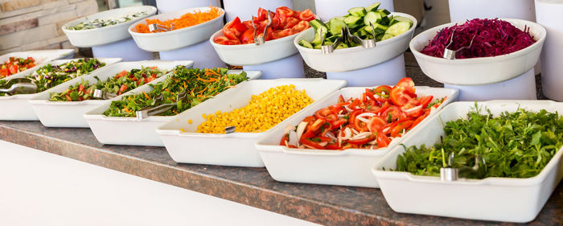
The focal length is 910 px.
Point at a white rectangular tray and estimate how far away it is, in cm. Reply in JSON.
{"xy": [328, 158], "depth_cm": 164.1}
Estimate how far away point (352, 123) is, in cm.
182.4
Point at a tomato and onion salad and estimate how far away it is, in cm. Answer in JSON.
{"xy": [363, 120], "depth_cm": 180.2}
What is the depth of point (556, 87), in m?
1.862
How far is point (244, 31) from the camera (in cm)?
229.2
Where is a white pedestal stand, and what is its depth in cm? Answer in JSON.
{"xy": [499, 89], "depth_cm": 180.1}
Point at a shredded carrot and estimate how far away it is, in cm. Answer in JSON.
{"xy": [182, 20], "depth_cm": 260.2}
